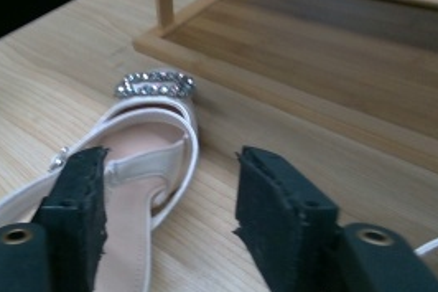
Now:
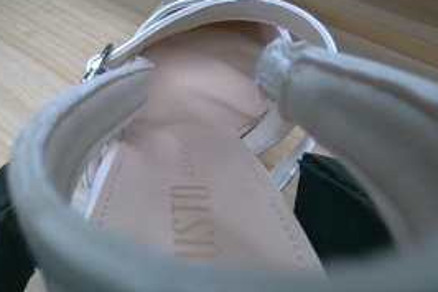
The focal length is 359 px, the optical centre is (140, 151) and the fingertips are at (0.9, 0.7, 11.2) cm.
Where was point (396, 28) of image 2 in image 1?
[292, 100]
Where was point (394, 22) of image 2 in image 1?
[293, 95]
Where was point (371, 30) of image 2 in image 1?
[277, 102]
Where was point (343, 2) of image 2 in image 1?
[259, 81]
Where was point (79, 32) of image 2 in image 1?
[69, 116]
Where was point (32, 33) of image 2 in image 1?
[37, 119]
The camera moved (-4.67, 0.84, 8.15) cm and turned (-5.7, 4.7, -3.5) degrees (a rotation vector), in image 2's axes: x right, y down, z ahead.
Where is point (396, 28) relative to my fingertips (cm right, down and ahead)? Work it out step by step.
In image 1: (292, 100)
Lens distortion: small
Corrected for the turn = (292, 100) rotated by (5.7, -4.7, 3.5) degrees = (265, 74)
Shift in x = 265 - 396 = -131 px
Pixels from centre = 265 - 140 = 125 px
Depth = (focal length * move right - pixels from centre * move ahead) / shift = (359 * (-4.67) - 125 * 8.15) / (-131) = (-1676.53 - 1018.75) / (-131) = -2695.28 / (-131) = 20.6 cm
Right of the camera = (x - centre x) * depth / focal length = (396 - 140) * 20.6 / 359 = 14.7 cm
Down from the camera = (y - centre y) * depth / focal length = (28 - 151) * 20.6 / 359 = -7.1 cm
From the fingertips = (right, down, depth) - fingertips = (14.7, -7.1, 20.6) - (0.9, 0.7, 11.2) = (13.8, -7.8, 9.4) cm
Between the fingers? no
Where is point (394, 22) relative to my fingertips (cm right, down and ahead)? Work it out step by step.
In image 1: (293, 95)
Lens distortion: small
Corrected for the turn = (293, 95) rotated by (5.7, -4.7, 3.5) degrees = (266, 69)
Shift in x = 266 - 394 = -128 px
Pixels from centre = 266 - 140 = 126 px
Depth = (focal length * move right - pixels from centre * move ahead) / shift = (359 * (-4.67) - 126 * 8.15) / (-128) = (-1676.53 - 1026.9) / (-128) = -2703.43 / (-128) = 21.1 cm
Right of the camera = (x - centre x) * depth / focal length = (394 - 140) * 21.1 / 359 = 14.9 cm
Down from the camera = (y - centre y) * depth / focal length = (22 - 151) * 21.1 / 359 = -7.6 cm
From the fingertips = (right, down, depth) - fingertips = (14.9, -7.6, 21.1) - (0.9, 0.7, 11.2) = (14.0, -8.3, 9.9) cm
Between the fingers? no
